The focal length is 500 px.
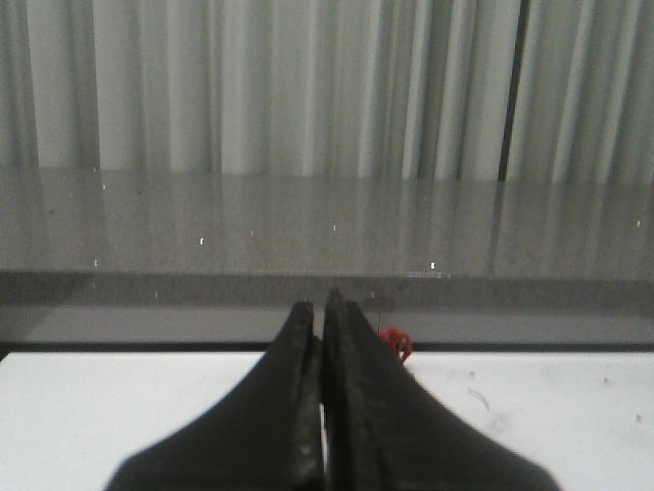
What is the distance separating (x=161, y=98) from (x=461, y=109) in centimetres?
70.2

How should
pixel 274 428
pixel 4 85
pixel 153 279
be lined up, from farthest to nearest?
pixel 4 85
pixel 153 279
pixel 274 428

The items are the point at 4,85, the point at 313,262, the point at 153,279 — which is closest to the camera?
the point at 153,279

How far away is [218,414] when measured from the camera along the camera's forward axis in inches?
2.81

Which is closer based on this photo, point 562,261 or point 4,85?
point 562,261

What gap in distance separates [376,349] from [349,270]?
500mm

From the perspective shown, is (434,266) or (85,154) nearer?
(434,266)

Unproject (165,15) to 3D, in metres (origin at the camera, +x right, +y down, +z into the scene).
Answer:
(-0.354, -0.450, 1.099)

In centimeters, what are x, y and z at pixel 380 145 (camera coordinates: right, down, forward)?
(12.8, -18.7, 121.8)

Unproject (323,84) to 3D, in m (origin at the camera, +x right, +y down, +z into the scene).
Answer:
(-0.010, -0.322, 1.169)

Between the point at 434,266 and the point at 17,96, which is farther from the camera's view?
the point at 17,96

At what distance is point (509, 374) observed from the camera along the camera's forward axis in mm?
556

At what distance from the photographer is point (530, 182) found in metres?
1.241

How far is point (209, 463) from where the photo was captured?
0.188ft

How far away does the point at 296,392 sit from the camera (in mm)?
79

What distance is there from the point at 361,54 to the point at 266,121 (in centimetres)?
27.0

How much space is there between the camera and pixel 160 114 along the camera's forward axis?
1.164 meters

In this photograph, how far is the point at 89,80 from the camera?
3.737 feet

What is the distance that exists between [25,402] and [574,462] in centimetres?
50.0

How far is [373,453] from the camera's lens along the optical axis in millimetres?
64

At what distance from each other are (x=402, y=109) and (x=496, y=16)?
288mm

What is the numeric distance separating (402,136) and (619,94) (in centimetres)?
52.8

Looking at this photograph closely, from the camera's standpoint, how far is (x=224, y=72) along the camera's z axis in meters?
1.149
